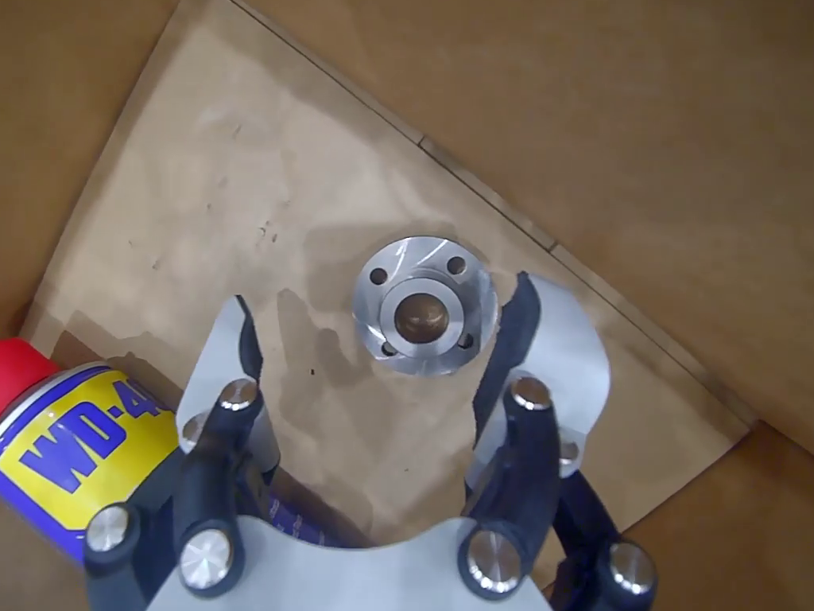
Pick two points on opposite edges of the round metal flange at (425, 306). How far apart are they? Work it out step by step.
Physical size ≈ 5.3 cm
Opposite edges: (425, 236), (425, 375)
Apparent size = 375 − 236 = 139 px
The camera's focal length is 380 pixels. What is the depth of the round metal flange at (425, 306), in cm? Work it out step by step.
Depth = focal length × physical size / apparent size = 380 × 5.3 / 139 = 14.5 cm
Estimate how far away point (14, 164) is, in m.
0.133
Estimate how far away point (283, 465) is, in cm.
17.7
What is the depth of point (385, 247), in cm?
13.9
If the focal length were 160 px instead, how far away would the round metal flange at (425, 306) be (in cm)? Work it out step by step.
Depth = focal length × physical size / apparent size = 160 × 5.3 / 139 = 6.1 cm
